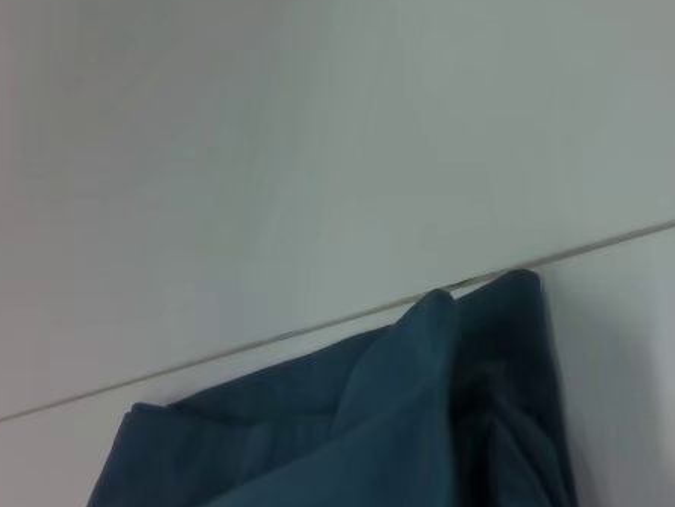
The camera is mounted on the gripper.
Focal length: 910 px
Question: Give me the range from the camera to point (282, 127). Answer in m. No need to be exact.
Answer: Approximately 0.59 metres

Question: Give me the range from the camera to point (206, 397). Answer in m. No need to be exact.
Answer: Approximately 0.52 metres

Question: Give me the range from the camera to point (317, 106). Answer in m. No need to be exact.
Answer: Approximately 0.57 metres

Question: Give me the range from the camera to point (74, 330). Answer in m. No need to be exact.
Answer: Approximately 0.63 metres

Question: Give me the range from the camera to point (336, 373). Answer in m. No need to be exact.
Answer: Approximately 0.46 metres

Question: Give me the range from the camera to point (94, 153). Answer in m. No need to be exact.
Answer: Approximately 0.73 metres

